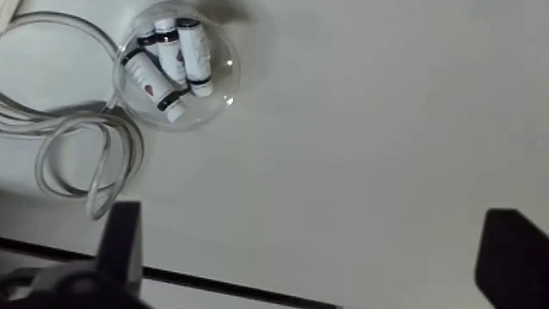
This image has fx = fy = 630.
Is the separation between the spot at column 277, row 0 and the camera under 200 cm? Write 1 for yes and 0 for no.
1
